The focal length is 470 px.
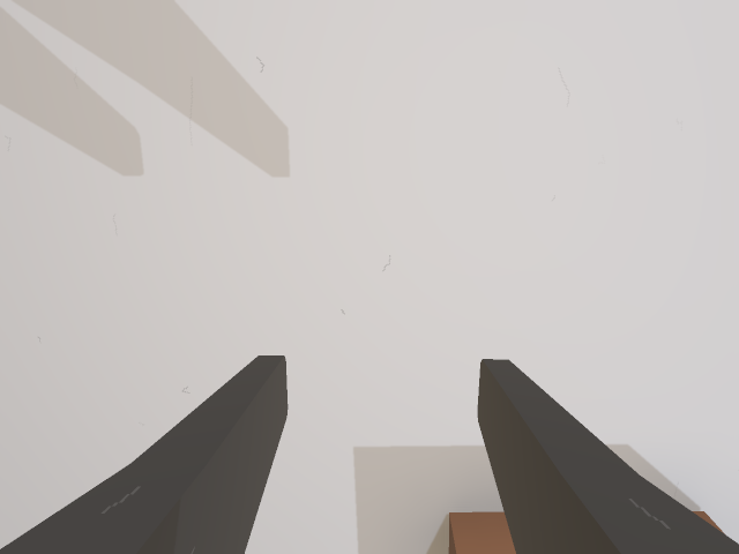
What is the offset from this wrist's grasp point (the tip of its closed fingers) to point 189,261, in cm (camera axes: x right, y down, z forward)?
(-7.5, -3.3, 7.5)

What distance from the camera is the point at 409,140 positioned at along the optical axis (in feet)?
0.58

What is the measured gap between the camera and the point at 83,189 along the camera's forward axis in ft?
0.61

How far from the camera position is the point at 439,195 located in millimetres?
181

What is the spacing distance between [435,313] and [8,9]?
0.636 ft

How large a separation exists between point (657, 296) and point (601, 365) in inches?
1.38

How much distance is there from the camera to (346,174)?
18.1 centimetres

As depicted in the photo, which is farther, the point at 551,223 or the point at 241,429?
the point at 551,223

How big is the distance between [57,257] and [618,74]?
0.23 metres

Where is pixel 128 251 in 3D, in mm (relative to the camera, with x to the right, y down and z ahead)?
(-97, -10, 191)

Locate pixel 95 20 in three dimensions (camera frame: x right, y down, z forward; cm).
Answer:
(-9.9, -9.3, 17.1)

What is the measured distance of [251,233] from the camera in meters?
0.19

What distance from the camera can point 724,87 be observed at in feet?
0.56

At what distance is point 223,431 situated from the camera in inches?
2.90

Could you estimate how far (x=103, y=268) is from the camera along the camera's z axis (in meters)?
0.19

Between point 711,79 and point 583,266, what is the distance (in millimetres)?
78

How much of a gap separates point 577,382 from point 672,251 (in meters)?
0.06

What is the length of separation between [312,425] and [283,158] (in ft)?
0.37

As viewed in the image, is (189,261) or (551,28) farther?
(189,261)

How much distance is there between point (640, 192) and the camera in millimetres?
178

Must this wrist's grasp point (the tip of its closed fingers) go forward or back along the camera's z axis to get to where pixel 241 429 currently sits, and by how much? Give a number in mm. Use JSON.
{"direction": "back", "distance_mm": 37}

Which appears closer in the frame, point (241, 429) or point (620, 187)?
point (241, 429)

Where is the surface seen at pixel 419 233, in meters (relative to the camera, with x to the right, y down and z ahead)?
(0.020, -0.017, 0.185)

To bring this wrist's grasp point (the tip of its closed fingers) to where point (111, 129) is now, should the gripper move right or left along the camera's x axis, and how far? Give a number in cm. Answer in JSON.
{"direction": "left", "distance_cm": 10.1}

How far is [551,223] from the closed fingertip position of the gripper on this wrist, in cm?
10.5
